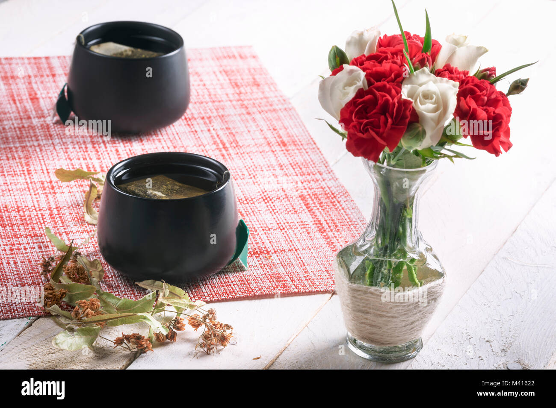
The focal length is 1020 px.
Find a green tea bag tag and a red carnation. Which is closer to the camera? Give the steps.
Green tea bag tag: pixel (241, 243), depth ~ 75.5 cm
Red carnation: pixel (375, 120), depth ~ 58.2 cm
Depths: 58.2 < 75.5
Closer to the camera: red carnation
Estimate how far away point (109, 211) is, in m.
0.711
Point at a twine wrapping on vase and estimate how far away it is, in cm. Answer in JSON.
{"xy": [385, 310], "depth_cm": 65.3}
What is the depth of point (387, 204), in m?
0.642
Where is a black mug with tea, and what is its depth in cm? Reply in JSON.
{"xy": [169, 217], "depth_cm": 69.6}
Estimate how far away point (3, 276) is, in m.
0.739
